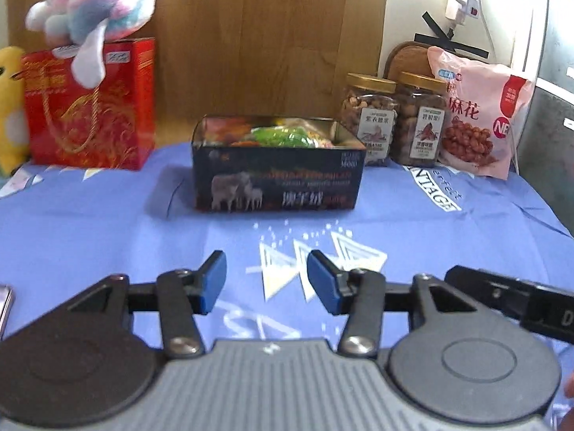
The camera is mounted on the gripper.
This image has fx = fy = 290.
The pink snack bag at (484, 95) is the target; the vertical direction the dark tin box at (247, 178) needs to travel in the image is up.
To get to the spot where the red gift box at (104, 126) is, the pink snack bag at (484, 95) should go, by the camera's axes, 25.8 in left, 3.4 in down and 2.1 in back.
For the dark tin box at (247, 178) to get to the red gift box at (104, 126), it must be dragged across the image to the left.
